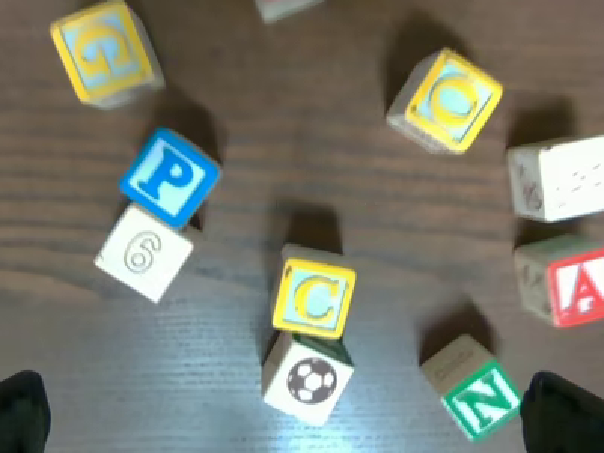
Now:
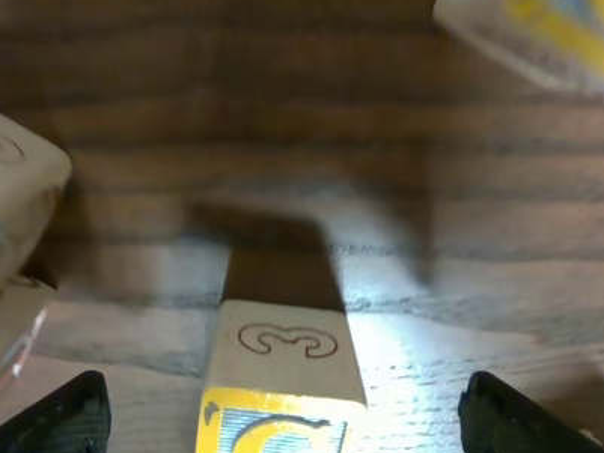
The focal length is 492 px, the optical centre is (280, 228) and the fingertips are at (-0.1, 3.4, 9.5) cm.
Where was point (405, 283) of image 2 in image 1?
[374, 243]
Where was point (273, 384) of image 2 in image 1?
[316, 262]
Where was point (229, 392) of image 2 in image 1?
[297, 261]
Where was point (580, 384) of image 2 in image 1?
[463, 306]
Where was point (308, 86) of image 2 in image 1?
[332, 144]
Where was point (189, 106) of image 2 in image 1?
[280, 150]
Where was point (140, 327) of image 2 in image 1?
[240, 259]
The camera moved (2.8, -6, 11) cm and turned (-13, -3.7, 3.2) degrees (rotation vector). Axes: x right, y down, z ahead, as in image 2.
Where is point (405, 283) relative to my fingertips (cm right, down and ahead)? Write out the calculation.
Same point in image 1: (374, 243)
Lens distortion: small
With the camera's turn undone = (374, 243) rotated by (13, 3.7, -3.2) degrees = (407, 123)
Parallax in y = 123 − 283 = -160 px
Pixels from centre = 123 − 228 = -105 px
Depth = (focal length × move down − pixels from centre × move ahead) ÷ parallax = (492 × (-6) − (-105) × 11) ÷ (-160) = (-2952 − (-1155)) ÷ (-160) = -1797 ÷ (-160) = 11.2 cm
Right of the camera = (x − centre x) × depth ÷ focal length = (405 − 280) × 11.2 ÷ 492 = 2.8 cm
Down from the camera = (y − centre y) × depth ÷ focal length = (283 − 228) × 11.2 ÷ 492 = 1.3 cm
From the fingertips = (right, down, depth) − fingertips = (2.8, 1.3, 11.2) − (-0.1, 3.4, 9.5) = (2.9, -2.1, 1.7) cm
Between the fingers? no
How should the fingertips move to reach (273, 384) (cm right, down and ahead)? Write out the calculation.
Same point in image 1: (316, 262)
Lens distortion: small
With the camera's turn undone = (316, 262) rotated by (13, 3.7, -3.2) degrees = (348, 147)
Parallax in y = 147 − 384 = -237 px
Pixels from centre = 147 − 228 = -81 px
Depth = (focal length × move down − pixels from centre × move ahead) ÷ parallax = (492 × (-6) − (-81) × 11) ÷ (-237) = (-2952 − (-891)) ÷ (-237) = -2061 ÷ (-237) = 8.7 cm
Right of the camera = (x − centre x) × depth ÷ focal length = (273 − 280) × 8.7 ÷ 492 = -0.1 cm
Down from the camera = (y − centre y) × depth ÷ focal length = (384 − 228) × 8.7 ÷ 492 = 2.8 cm
From the fingertips = (right, down, depth) − fingertips = (-0.1, 2.8, 8.7) − (-0.1, 3.4, 9.5) = (0.0, -0.6, -0.8) cm
Between the fingers? yes
